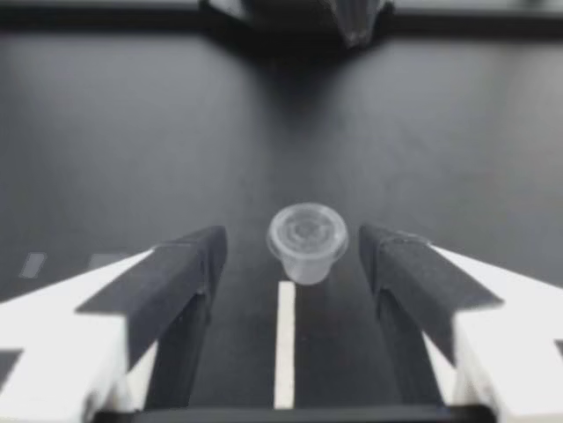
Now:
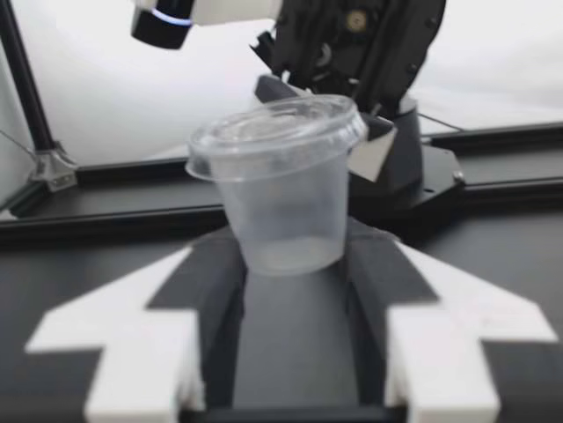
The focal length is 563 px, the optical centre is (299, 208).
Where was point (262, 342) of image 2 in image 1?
[199, 138]
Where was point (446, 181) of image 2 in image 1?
[376, 0]
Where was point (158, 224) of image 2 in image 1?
[86, 14]
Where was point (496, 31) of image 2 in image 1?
out of view
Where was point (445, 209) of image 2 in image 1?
[372, 28]
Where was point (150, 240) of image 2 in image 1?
[79, 30]
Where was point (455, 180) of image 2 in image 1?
[385, 4]
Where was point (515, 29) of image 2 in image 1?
out of view
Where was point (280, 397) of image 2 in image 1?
[216, 185]
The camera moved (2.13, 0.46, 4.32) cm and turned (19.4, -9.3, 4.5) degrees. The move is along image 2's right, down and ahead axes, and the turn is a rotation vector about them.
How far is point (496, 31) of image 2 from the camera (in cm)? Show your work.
In image 1: out of view, so can't triangulate
Depth by eye: about 79.7 cm
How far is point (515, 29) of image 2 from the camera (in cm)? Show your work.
In image 1: out of view, so can't triangulate
Depth by eye: about 78.2 cm
